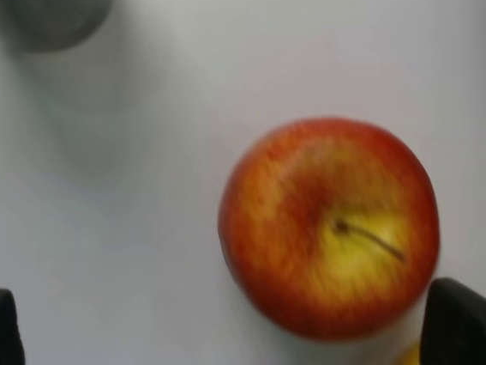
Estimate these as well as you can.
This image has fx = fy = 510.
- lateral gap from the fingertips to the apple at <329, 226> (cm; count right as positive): 3.4
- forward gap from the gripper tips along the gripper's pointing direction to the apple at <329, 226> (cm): 4.8
